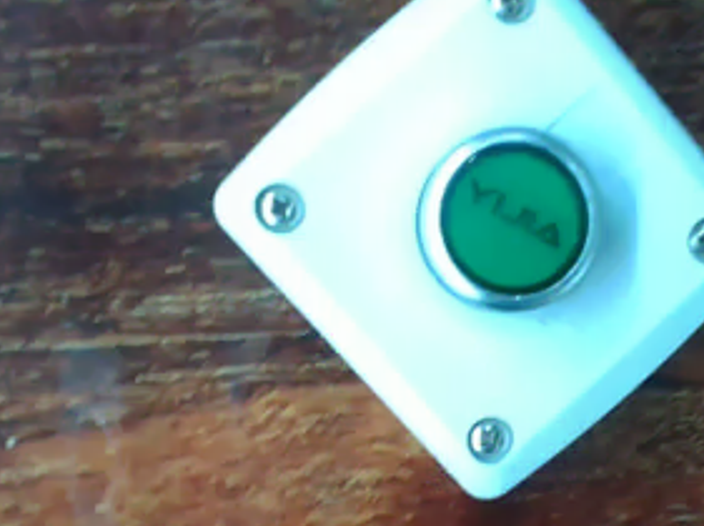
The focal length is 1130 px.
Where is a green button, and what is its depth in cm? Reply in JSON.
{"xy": [492, 224], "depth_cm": 18.0}
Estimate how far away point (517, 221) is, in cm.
18.1
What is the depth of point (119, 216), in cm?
25.3
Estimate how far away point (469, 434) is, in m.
0.194
